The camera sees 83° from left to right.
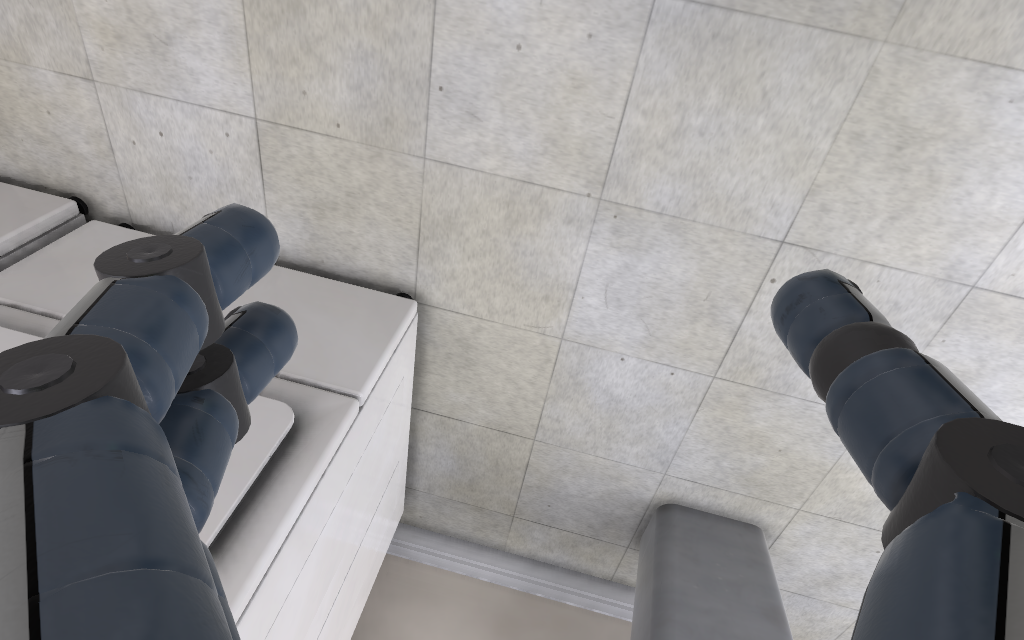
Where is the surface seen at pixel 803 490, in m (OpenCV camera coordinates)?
(0.633, 0.370, 1.256)

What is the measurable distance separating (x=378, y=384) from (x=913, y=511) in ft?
3.11

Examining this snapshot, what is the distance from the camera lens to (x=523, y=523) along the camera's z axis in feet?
5.00

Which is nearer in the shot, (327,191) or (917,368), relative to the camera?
(917,368)

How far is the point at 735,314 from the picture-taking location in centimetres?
103.9

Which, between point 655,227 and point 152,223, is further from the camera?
point 152,223

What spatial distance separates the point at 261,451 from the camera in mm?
763

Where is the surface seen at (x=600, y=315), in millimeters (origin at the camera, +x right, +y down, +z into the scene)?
(168, -9, 1097)

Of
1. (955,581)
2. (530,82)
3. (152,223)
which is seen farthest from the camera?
(152,223)

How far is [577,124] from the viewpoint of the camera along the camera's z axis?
0.90 meters

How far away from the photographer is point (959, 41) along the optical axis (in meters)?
0.74

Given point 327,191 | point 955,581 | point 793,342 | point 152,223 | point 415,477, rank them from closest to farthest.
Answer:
point 955,581 < point 793,342 < point 327,191 < point 152,223 < point 415,477

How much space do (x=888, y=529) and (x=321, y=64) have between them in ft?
3.33

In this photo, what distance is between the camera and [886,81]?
2.578 feet

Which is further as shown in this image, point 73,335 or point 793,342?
point 793,342

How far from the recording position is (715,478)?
1.29 m

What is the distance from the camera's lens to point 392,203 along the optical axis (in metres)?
1.05

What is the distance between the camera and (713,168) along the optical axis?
2.947 feet

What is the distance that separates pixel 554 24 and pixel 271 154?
550mm

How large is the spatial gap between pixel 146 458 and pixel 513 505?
1.50 meters

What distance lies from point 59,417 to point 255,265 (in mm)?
55

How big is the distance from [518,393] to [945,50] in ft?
2.96

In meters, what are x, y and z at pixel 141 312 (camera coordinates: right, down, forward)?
(-0.052, -0.001, 0.082)
